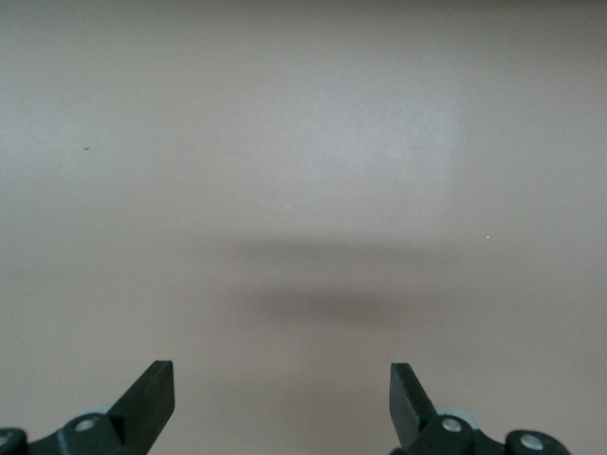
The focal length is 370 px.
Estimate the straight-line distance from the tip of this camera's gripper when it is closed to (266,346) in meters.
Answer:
0.404

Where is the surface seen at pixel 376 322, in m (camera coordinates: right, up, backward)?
(0.100, -0.131, -0.528)

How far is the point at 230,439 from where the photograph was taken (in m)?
0.576

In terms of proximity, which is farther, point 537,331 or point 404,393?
point 537,331

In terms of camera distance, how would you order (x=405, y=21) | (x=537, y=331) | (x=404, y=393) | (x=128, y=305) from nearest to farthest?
(x=404, y=393), (x=405, y=21), (x=537, y=331), (x=128, y=305)

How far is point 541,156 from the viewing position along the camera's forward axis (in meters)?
0.476

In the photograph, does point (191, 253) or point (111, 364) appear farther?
point (111, 364)

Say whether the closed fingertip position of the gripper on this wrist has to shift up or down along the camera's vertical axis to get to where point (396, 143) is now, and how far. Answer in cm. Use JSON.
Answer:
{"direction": "up", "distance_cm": 18.1}

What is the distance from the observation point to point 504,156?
0.481 metres

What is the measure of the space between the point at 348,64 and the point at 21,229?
21.78 inches

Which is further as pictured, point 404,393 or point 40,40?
point 40,40

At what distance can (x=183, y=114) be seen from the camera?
519 millimetres

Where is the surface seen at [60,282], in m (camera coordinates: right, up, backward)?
(-0.388, -0.081, -0.573)

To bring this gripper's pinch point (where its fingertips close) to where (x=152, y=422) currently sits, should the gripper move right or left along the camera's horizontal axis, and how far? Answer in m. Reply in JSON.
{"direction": "left", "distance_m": 0.045}

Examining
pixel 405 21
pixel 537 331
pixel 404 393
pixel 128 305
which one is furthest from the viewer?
pixel 128 305

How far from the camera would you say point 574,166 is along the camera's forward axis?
18.63 inches

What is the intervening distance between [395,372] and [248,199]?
41.5 centimetres

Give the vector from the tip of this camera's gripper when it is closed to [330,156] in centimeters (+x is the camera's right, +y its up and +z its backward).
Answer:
(4.3, 16.5, -34.1)

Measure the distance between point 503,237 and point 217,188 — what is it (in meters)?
0.401

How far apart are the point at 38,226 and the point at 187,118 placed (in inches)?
11.53

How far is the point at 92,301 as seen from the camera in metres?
0.572

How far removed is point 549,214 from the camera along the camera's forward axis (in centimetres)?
48.4

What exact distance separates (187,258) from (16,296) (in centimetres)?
29.7

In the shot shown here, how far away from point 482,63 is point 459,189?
6.42 inches

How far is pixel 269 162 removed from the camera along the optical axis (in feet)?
1.689

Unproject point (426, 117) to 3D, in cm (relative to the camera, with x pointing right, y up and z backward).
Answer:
(15.9, 15.2, -48.5)

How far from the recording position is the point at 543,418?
0.519m
